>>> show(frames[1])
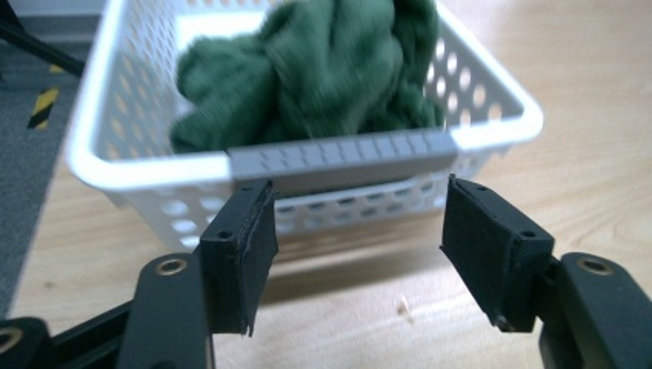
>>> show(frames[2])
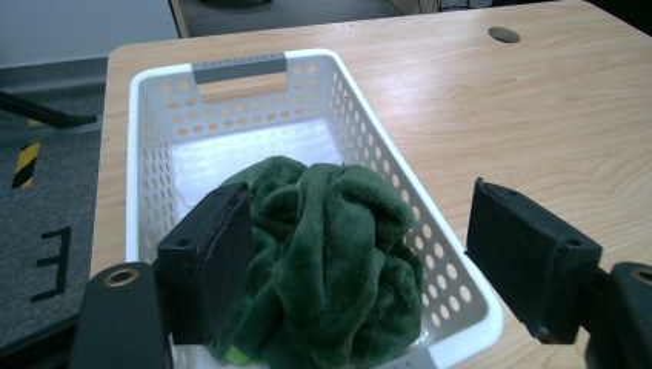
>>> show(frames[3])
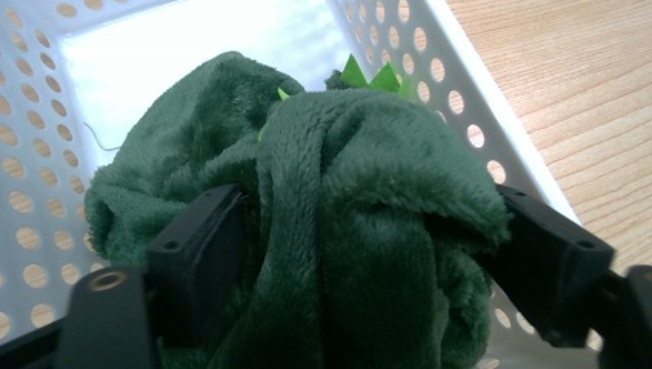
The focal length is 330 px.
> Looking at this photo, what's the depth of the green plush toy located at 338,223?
7.0 centimeters.
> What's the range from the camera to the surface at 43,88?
15.7 centimeters.
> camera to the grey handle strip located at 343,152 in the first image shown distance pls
11.4 centimeters.
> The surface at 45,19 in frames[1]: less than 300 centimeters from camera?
Yes.
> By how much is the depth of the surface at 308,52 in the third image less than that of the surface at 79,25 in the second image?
96.6 centimeters.
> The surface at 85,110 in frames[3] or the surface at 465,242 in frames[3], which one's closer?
The surface at 465,242 in frames[3].
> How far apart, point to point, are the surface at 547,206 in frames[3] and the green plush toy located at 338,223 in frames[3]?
4.9 centimeters.
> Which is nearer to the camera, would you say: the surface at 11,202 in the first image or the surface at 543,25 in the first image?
The surface at 543,25 in the first image.
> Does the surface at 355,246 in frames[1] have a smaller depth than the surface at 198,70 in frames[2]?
Yes.
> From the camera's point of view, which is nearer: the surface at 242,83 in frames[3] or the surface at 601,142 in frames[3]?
The surface at 242,83 in frames[3].
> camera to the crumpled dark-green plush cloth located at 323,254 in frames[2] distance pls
16.6 centimeters.
